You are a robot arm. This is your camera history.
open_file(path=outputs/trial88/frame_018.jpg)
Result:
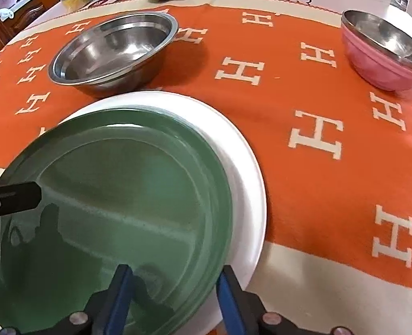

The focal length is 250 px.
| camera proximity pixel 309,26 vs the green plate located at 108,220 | green plate located at 108,220 |
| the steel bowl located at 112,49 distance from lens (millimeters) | 287 |
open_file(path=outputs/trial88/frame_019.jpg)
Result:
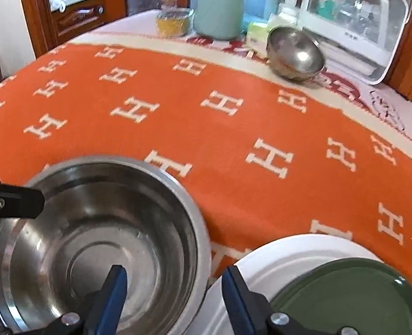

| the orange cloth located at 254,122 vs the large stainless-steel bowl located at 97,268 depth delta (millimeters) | 144 |
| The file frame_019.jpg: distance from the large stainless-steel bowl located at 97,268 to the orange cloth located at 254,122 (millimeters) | 243 |
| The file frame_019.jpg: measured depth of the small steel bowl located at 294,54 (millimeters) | 397 |
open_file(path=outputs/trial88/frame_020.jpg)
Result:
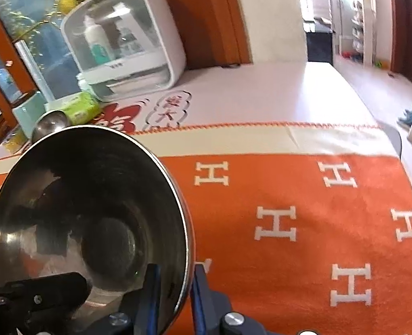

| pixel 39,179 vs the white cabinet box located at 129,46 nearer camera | pixel 39,179 |
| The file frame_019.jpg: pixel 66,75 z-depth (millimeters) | 360 |
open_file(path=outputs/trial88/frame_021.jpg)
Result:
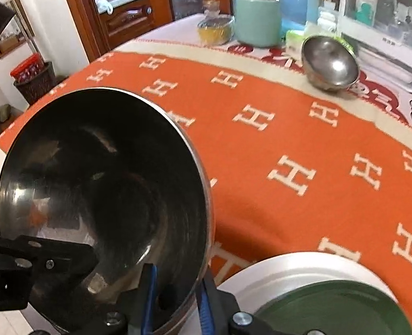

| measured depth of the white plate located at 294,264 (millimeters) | 189 |
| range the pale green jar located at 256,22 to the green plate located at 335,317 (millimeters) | 546 |
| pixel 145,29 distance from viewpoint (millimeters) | 1491 |
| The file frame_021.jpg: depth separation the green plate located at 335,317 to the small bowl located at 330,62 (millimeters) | 236 |
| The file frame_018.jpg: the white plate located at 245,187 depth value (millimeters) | 162 |
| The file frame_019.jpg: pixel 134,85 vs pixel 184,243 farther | pixel 134,85 |
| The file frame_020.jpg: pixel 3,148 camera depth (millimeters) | 664 |
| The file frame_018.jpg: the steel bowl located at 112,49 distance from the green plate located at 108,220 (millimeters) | 246 |
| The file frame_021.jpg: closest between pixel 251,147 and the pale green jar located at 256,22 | pixel 251,147 |
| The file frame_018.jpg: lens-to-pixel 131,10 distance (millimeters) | 400 |
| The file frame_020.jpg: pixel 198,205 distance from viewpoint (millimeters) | 304 |
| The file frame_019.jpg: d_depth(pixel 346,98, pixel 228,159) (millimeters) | 165 |
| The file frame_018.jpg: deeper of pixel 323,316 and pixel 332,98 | pixel 332,98 |
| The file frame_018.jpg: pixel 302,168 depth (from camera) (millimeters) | 186 |
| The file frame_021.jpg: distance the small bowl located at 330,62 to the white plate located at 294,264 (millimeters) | 365 |
